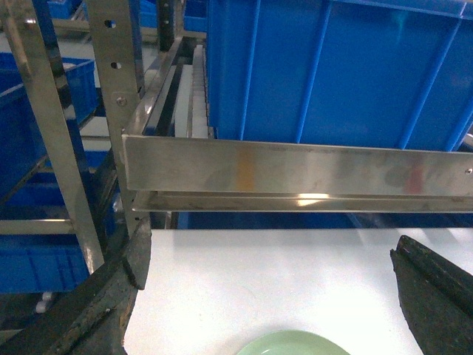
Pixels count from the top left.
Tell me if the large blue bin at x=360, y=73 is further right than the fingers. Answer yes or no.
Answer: Yes
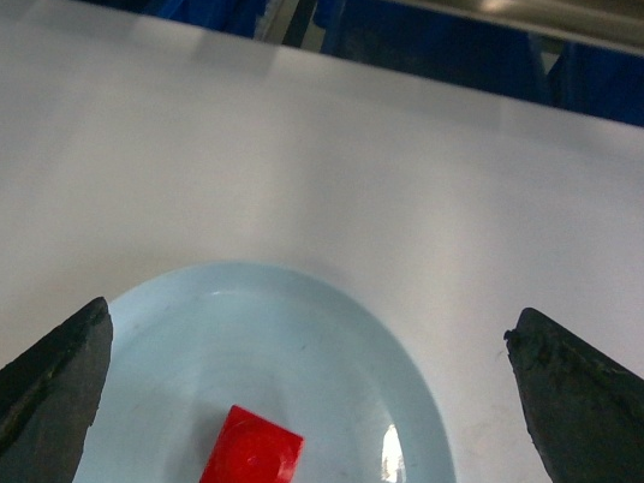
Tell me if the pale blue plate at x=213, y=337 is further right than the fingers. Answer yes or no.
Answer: No
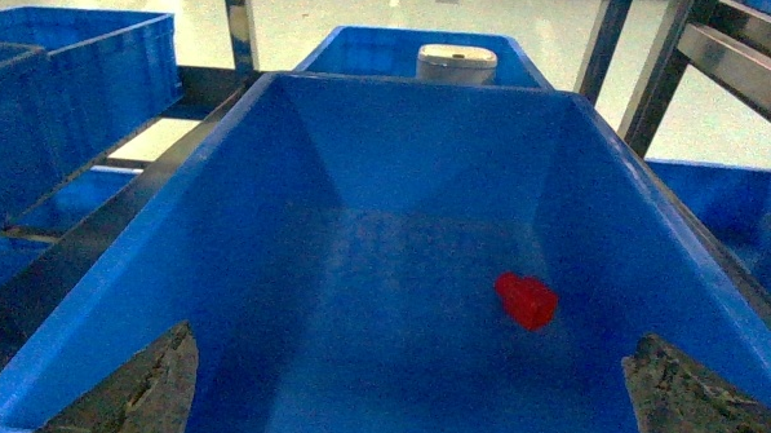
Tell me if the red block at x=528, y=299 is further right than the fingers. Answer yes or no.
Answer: Yes
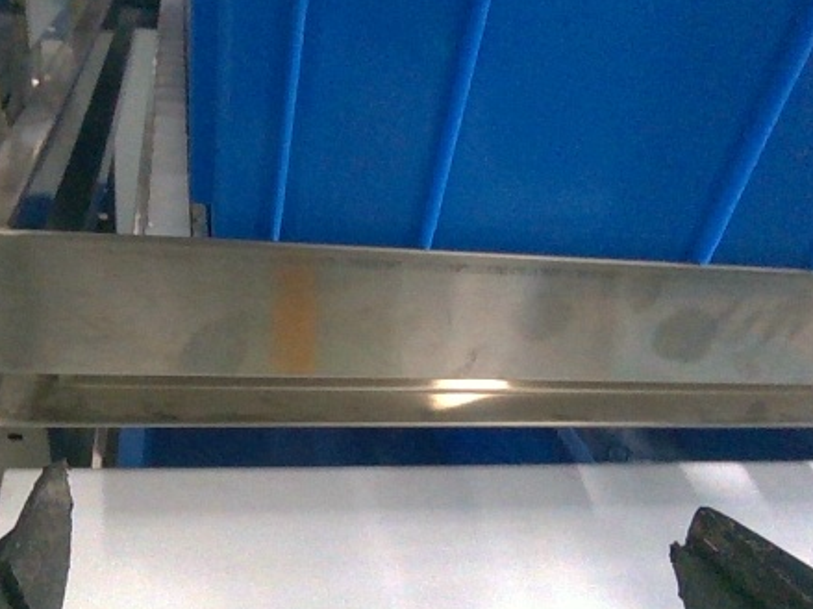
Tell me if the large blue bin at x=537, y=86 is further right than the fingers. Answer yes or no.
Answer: Yes
